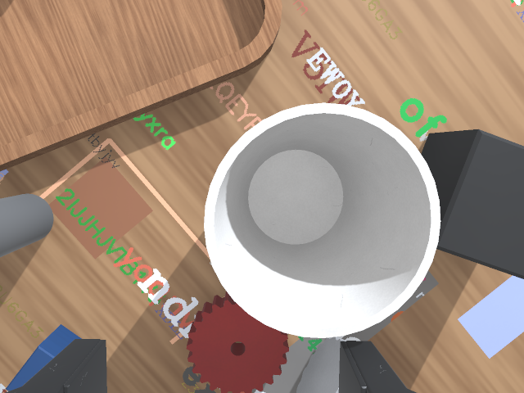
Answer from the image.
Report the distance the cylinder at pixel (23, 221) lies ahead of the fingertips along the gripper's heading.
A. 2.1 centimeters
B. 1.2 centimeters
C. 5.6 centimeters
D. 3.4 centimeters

D. 3.4 centimeters

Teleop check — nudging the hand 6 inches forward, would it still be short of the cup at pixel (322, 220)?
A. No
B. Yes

A. No

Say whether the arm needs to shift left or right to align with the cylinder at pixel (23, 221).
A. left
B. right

A. left

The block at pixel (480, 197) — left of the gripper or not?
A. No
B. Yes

A. No

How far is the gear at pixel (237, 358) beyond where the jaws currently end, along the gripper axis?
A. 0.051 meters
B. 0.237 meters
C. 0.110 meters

A. 0.051 meters

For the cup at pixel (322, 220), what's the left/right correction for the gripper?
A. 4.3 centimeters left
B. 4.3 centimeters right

B. 4.3 centimeters right

